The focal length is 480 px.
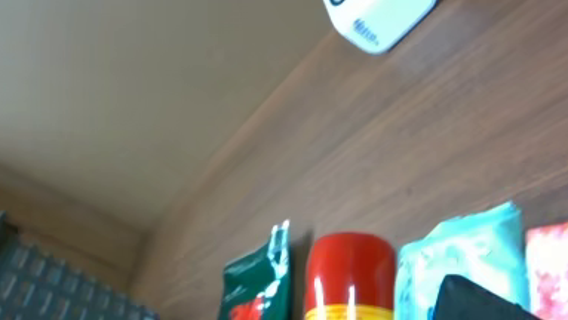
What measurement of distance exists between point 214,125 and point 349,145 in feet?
1.335

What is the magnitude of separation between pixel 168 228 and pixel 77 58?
386 mm

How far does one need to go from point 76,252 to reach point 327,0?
0.827 m

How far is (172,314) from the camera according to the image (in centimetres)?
70.6

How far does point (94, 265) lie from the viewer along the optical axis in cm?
104.0

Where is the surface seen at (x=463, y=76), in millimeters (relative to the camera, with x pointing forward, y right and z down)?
(382, 132, -64)

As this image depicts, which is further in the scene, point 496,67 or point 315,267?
point 496,67

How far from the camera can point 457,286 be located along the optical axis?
0.316 ft

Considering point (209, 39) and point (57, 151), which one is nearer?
point (209, 39)

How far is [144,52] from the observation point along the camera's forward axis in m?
0.726

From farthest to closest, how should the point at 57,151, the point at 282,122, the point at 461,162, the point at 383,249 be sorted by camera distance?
the point at 57,151 > the point at 282,122 > the point at 461,162 > the point at 383,249

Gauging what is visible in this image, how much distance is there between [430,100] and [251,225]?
0.287 metres

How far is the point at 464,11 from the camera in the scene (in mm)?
416

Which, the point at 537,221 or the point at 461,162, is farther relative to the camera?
the point at 461,162

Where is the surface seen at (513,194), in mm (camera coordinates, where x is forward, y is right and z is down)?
(298, 127, 19)

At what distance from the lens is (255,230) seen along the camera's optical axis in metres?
0.586

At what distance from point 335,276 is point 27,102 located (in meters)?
0.763

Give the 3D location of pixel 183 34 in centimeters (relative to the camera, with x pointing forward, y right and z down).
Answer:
(69.2, -15.0, -18.6)

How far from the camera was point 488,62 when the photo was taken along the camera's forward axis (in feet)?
1.196

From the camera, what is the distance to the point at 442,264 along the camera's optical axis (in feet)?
0.906

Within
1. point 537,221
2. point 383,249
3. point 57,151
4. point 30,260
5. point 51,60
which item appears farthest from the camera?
point 57,151

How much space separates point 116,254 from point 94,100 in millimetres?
417

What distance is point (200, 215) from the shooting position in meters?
0.808
